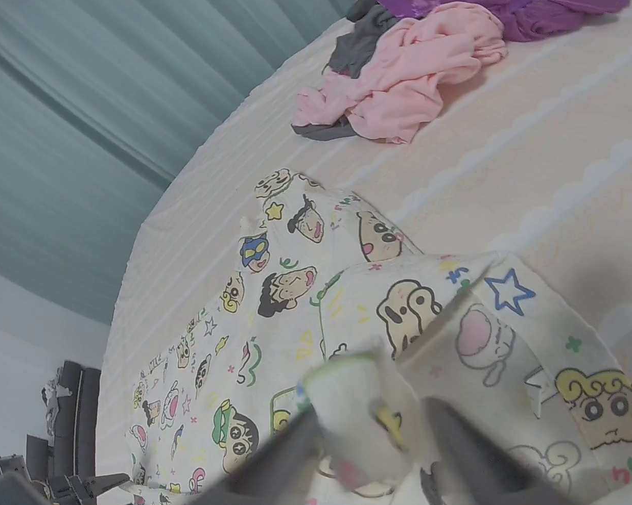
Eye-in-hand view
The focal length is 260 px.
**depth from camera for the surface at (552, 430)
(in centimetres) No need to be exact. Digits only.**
7

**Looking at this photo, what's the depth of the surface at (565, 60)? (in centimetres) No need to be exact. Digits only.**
15

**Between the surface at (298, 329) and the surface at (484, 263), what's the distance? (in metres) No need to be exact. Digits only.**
0.15

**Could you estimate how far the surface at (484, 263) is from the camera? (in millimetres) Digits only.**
115

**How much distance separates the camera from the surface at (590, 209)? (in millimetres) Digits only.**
103

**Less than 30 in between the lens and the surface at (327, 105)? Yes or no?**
yes

